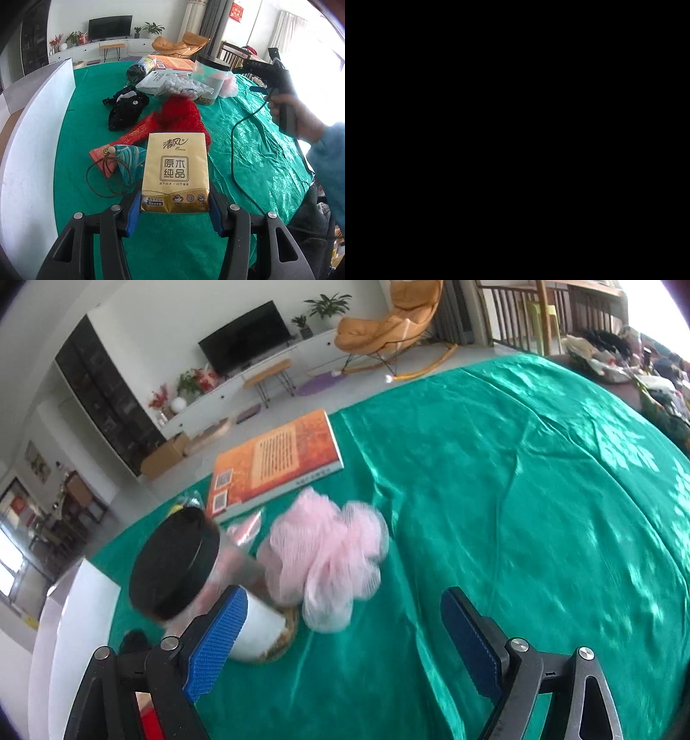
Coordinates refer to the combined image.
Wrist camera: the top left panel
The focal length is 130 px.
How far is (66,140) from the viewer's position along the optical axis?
180mm

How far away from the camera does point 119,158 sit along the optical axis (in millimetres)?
147

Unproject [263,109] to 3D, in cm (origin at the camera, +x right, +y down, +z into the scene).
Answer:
(35.5, -15.4, 42.8)

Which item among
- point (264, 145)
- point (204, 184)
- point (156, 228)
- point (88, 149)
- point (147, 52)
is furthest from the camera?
point (147, 52)

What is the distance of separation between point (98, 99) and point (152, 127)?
0.181 metres

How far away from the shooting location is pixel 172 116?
20.1 cm

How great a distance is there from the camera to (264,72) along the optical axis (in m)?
0.196

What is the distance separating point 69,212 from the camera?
115mm

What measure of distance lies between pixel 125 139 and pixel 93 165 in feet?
0.206

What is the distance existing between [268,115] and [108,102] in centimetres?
53.5

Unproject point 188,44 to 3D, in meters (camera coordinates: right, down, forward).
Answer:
(0.244, -1.804, 1.800)

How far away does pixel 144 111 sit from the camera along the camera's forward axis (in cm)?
26.1

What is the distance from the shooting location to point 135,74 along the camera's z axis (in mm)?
313

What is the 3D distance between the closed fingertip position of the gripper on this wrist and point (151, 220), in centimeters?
6.0

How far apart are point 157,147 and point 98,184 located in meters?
0.105

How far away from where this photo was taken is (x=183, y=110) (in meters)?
0.195

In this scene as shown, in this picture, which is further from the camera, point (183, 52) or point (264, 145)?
point (183, 52)

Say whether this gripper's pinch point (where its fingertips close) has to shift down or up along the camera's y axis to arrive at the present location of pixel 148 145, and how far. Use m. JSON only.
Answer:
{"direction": "up", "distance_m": 0.037}

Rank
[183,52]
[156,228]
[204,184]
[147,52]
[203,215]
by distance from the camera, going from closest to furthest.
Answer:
[204,184], [156,228], [203,215], [183,52], [147,52]

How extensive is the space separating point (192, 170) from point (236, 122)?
0.261 meters

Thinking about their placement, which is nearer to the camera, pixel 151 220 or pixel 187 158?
pixel 187 158

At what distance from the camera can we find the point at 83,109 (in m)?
0.235

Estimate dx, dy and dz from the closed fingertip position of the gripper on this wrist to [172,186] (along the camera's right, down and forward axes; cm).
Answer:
(-0.1, -0.5, -3.2)

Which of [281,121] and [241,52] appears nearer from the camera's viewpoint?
[281,121]

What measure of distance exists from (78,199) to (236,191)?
0.230 meters

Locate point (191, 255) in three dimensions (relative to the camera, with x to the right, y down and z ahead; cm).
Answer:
(2.0, 12.9, 11.9)

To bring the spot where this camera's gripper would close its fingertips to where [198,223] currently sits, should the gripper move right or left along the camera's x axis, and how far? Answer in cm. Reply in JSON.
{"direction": "right", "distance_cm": 3.0}
